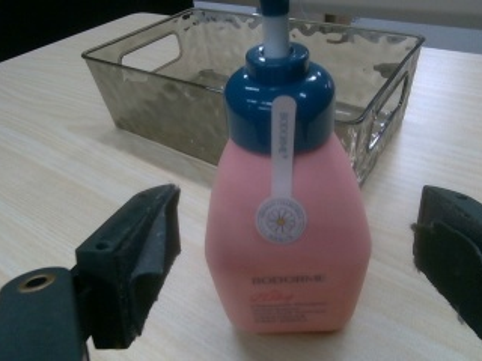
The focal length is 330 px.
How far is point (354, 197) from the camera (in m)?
0.12
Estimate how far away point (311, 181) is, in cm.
11.2
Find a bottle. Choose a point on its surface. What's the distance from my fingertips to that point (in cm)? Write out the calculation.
Where the fingertips would meet: pixel (292, 199), depth ≈ 11.2 cm
Bottle: pixel (286, 239), depth ≈ 11.8 cm
Forward = object depth - fingertip depth = 11.8 - 11.2 = 0.6 cm
Right of the fingertips ≈ -0.1 cm
Down from the fingertips ≈ 1.5 cm
Straight-line distance = sqrt(forward^2 + right^2 + down^2) = sqrt(0.6^2 + (-0.1)^2 + 1.5^2) = 1.6 cm
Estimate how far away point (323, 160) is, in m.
0.11
